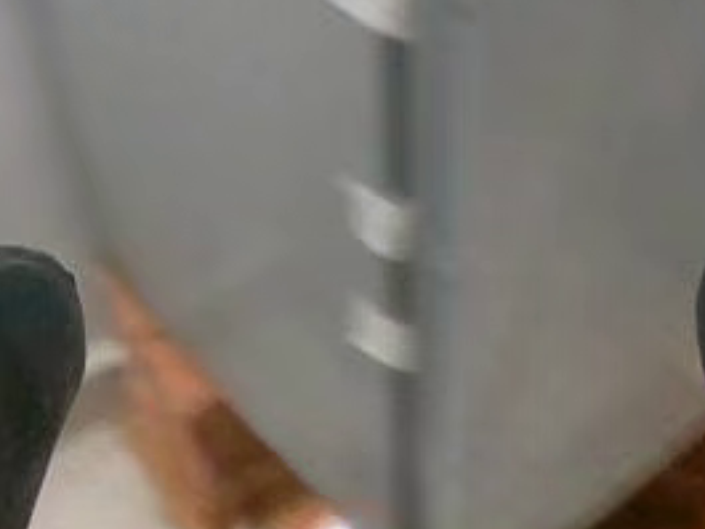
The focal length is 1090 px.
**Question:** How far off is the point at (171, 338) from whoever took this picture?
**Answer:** 90.7 centimeters

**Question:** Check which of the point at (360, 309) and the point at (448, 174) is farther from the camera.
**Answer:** The point at (360, 309)

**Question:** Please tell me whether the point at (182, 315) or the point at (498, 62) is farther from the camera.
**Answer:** The point at (182, 315)

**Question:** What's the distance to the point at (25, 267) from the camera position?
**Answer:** 9.1 centimeters

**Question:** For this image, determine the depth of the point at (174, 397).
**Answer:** 91.3 centimeters

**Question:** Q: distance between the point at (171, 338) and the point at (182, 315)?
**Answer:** 6.0 centimeters

